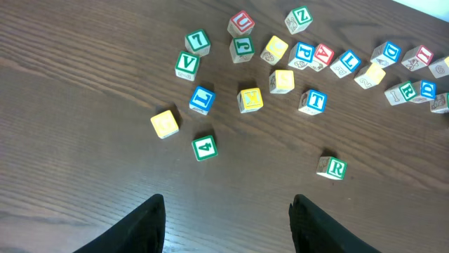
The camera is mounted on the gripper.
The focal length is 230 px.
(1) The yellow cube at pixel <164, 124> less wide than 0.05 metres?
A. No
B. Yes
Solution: B.
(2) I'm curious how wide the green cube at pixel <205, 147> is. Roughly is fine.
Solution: 0.03 metres
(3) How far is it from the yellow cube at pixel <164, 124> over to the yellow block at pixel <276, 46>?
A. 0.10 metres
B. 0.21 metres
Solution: B.
